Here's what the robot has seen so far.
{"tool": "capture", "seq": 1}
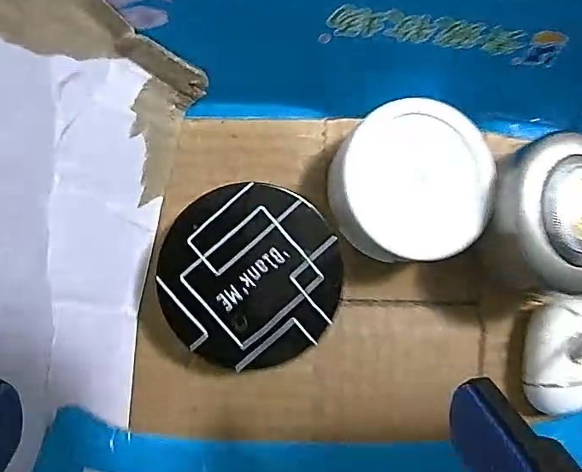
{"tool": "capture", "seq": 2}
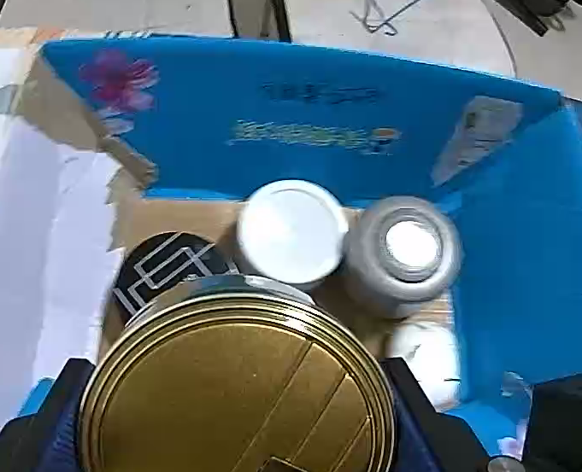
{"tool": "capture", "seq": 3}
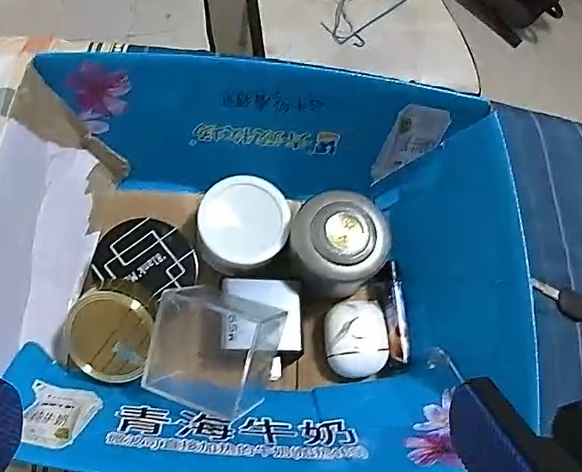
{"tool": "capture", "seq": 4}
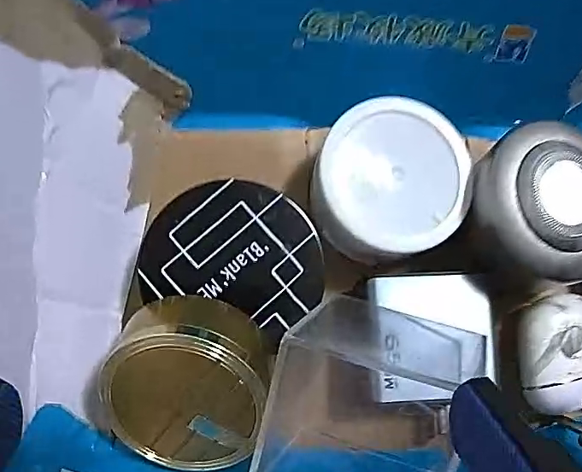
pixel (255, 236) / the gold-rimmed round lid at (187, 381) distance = 63mm
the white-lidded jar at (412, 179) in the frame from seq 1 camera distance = 203mm
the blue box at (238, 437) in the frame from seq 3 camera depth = 286mm
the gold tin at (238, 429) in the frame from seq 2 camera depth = 93mm
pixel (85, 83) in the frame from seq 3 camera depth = 320mm
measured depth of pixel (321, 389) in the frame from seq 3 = 355mm
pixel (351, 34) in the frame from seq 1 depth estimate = 193mm
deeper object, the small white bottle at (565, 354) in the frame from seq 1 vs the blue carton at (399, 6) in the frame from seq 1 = the small white bottle
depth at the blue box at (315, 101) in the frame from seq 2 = 299mm
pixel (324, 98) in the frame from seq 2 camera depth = 298mm
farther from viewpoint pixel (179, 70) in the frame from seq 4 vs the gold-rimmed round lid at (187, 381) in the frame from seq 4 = pixel (179, 70) in the frame from seq 4
